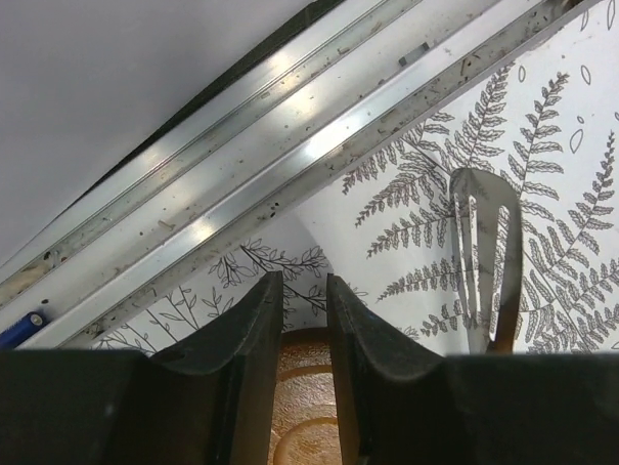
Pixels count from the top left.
Q1. The spot at pixel x=554, y=300 or the spot at pixel x=205, y=200: which one is farther away from the camera? Answer in JSON.
A1. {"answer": "spot at pixel x=205, y=200"}

Q2. How much more depth does the spot at pixel x=349, y=325 have than the spot at pixel x=113, y=394 (cm)? Roughly is fine. Answer in JSON.
A2. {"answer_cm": 6}

Q3. Out of the spot at pixel x=164, y=119 and the spot at pixel x=513, y=153, which is closer in? Answer in JSON.
A3. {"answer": "spot at pixel x=513, y=153"}

Q4. Guess how far the spot at pixel x=392, y=236 is from the lens. Use cm. Roughly is fine. Answer in JSON.
A4. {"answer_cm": 15}

Q5. Find the real distance, not the image one, between the spot at pixel x=554, y=300 and the spot at pixel x=113, y=394. Use cm. Roughly is fine. Answer in JSON.
A5. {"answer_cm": 17}

